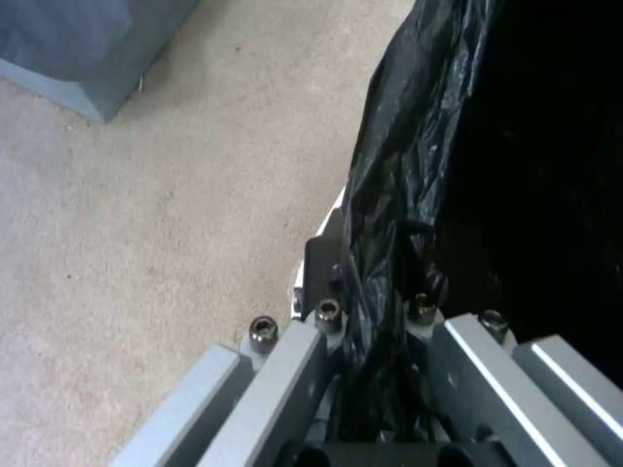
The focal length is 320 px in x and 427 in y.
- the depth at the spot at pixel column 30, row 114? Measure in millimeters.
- Approx. 552 mm
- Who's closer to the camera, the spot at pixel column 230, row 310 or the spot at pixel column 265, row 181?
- The spot at pixel column 230, row 310
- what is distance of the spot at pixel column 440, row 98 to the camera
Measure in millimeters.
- Approx. 106 mm
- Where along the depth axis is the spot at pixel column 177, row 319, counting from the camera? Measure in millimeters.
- Approx. 410 mm
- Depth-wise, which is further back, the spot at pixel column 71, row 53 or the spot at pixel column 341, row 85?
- The spot at pixel column 341, row 85
